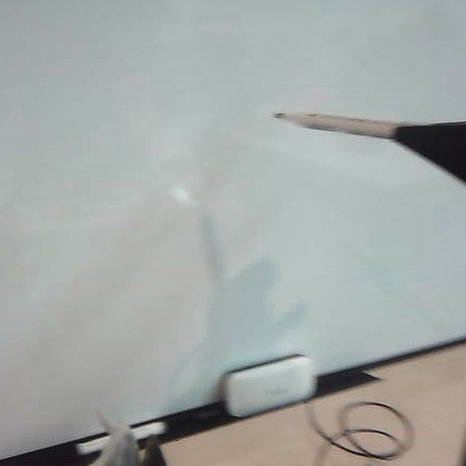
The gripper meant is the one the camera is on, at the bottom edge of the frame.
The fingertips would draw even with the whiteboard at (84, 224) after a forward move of 0.398m.
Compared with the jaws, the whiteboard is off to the left.
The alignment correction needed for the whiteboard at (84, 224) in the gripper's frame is 0.101m left and 0.138m down.
